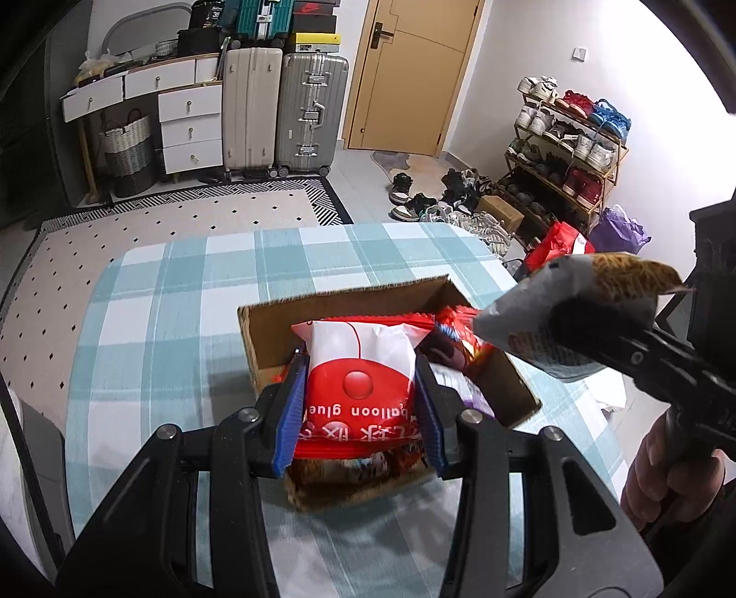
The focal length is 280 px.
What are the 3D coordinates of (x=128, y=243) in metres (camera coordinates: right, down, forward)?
(-1.027, -0.201, 0.926)

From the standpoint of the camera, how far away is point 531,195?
137.5 centimetres

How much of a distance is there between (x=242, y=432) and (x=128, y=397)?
0.263 m

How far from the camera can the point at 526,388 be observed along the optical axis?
0.191 meters

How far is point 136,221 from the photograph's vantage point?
1.035 metres

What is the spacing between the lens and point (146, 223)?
1.037 m

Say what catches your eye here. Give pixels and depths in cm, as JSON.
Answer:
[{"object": "door", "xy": [414, 74], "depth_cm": 166.8}, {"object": "blue-and-white checked cloth", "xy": [184, 295], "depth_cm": 31.3}, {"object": "red-and-white snack packet", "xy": [361, 368], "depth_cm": 10.5}, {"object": "patterned rug", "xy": [161, 216], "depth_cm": 108.3}, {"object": "shoe rack", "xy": [571, 147], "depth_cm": 99.1}, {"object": "open cardboard box", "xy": [262, 341], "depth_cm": 23.1}]

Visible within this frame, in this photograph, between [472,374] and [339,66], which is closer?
[472,374]

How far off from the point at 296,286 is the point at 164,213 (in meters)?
1.199

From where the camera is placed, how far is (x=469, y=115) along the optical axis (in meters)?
1.918

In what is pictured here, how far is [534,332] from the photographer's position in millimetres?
94

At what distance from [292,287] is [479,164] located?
2.162 meters

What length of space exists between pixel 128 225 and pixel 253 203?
667mm

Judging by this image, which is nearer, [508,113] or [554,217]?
[554,217]

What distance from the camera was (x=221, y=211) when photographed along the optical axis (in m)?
1.184

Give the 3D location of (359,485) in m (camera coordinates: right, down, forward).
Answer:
(-0.001, 0.146, 0.173)

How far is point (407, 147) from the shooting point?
217.1cm

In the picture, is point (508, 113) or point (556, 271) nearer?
point (556, 271)
